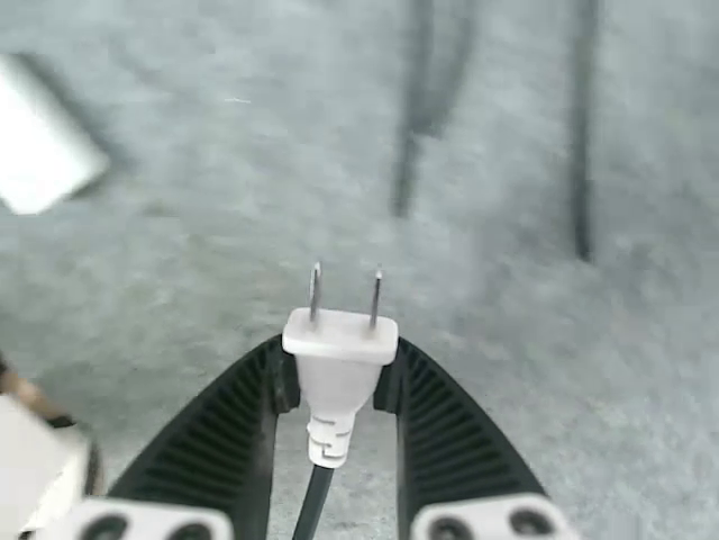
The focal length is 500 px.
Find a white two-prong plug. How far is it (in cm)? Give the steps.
Position in the image: (338, 377)
Edges: (283, 347), (374, 390)
Size in the image = √((374 − 283)² + (390 − 347)²) = 101 px
Actual size ≈ 2.4 cm
Distance from the camera = focal length × actual size ÷ size in the image = 500 × 2.4 ÷ 101 = 11.9 cm
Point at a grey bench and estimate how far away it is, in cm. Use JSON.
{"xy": [538, 282], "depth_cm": 22.5}
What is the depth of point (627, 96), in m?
0.20
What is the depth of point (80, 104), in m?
0.19
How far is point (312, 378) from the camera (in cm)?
11.8
